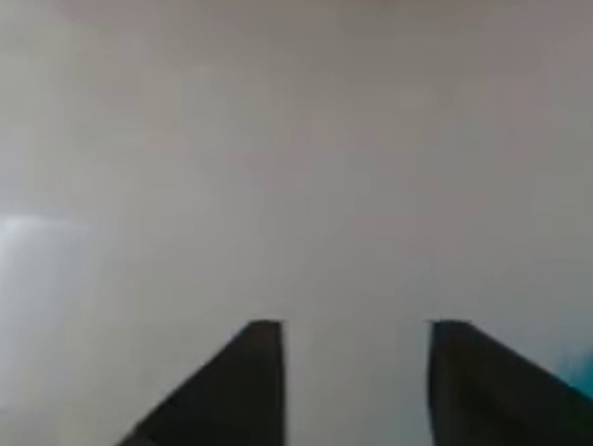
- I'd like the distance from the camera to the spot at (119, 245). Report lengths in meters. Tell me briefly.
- In this image, the depth of the spot at (119, 245) is roughly 0.204 m.
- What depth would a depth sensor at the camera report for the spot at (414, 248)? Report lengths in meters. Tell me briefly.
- Along the camera's viewing axis, the spot at (414, 248) is 0.217 m out.
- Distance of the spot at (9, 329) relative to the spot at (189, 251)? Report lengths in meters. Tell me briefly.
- Between the spot at (189, 251) and the spot at (9, 329), the distance is 0.045 m.
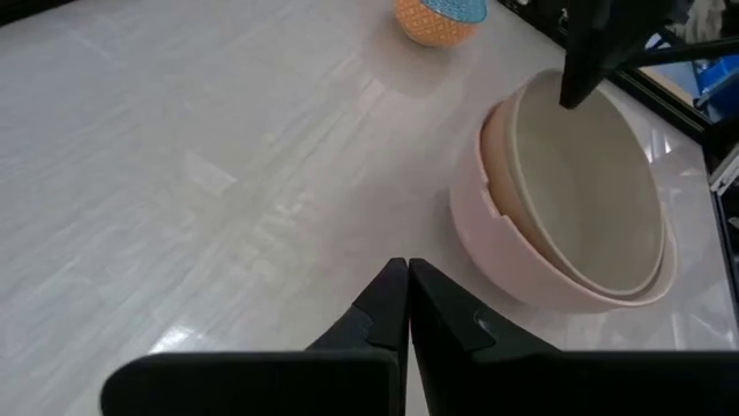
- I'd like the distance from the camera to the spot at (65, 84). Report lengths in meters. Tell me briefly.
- In this image, the depth of the spot at (65, 84) is roughly 0.265 m.
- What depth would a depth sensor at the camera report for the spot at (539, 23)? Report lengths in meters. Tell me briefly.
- Along the camera's viewing axis, the spot at (539, 23) is 0.633 m out.
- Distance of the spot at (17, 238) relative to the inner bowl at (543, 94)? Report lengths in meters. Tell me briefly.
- Between the inner bowl at (543, 94) and the spot at (17, 238), the distance is 0.362 m.
